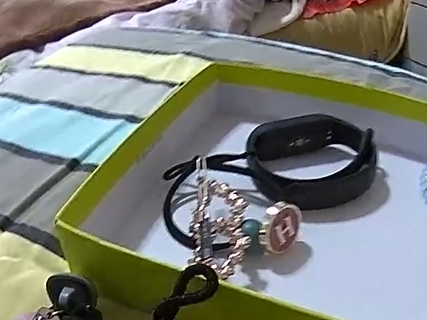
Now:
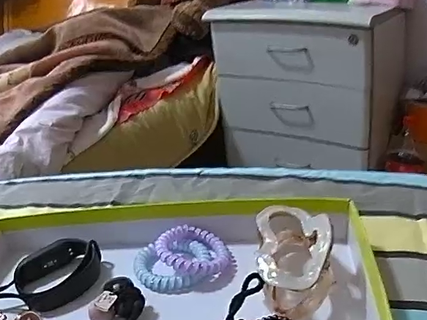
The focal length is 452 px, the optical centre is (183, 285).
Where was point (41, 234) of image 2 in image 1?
[276, 100]
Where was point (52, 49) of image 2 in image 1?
out of view
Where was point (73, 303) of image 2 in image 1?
[333, 211]
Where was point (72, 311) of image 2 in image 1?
[330, 222]
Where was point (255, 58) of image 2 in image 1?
out of view
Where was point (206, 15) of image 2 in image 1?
out of view
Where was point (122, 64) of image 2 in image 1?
out of view
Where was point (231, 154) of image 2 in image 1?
hidden
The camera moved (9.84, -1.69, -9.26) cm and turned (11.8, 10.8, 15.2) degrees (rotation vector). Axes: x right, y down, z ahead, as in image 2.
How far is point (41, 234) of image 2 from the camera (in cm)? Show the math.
Match in image 1: (276, 100)
Lens distortion: too large to triangulate
Estimated depth ≈ 34.3 cm
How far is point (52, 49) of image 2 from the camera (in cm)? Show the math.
Match in image 1: out of view, so can't triangulate
Estimated depth ≈ 119.9 cm
